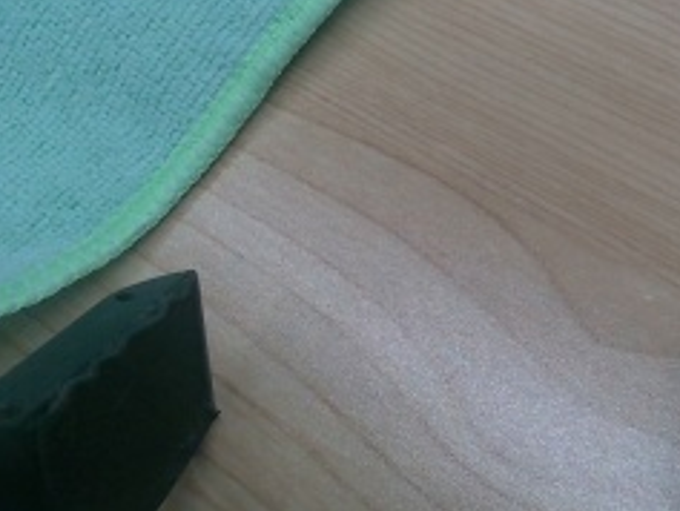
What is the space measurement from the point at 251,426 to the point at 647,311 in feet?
0.217

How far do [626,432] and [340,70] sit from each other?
0.089 metres

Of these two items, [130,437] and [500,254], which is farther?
[500,254]

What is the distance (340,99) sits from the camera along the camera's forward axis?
127mm

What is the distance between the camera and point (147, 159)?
0.411 ft

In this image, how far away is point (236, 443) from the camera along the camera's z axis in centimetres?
9.8

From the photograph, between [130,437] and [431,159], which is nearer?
[130,437]

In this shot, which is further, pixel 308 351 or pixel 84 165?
pixel 84 165

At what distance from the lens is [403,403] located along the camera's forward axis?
9.7 centimetres

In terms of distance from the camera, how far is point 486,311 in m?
0.101

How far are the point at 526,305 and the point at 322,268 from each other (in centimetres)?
3.5

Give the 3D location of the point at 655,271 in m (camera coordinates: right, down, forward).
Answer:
(0.054, 0.003, 0.100)

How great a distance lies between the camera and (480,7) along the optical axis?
134mm

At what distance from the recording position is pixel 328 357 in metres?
0.102

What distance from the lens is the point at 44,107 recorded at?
0.136 m

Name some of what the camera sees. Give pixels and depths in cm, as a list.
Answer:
- cloth [18, 76]: 14.1 cm

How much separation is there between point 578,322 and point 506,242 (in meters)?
0.019

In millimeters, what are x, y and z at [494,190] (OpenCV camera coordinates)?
(28, -12, 112)
